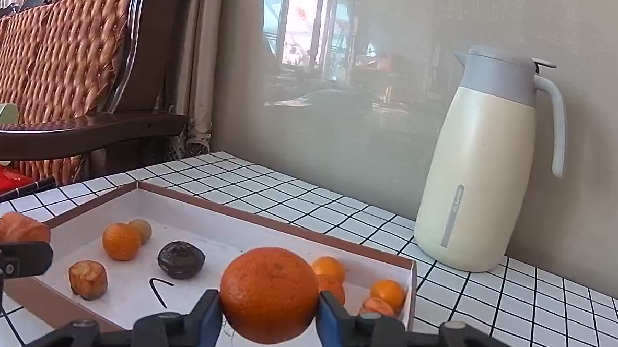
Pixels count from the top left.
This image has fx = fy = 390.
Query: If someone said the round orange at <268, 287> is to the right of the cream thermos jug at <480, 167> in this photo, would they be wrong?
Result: Yes
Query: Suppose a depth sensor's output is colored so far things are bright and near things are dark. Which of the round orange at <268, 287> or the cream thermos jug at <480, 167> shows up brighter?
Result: The cream thermos jug
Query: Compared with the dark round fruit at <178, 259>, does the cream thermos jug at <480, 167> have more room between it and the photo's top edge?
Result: No
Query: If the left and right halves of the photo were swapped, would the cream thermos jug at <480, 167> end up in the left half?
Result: Yes
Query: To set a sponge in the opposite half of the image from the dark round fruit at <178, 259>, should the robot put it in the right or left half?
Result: Right
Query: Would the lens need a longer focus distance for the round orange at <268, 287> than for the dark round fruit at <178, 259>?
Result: No
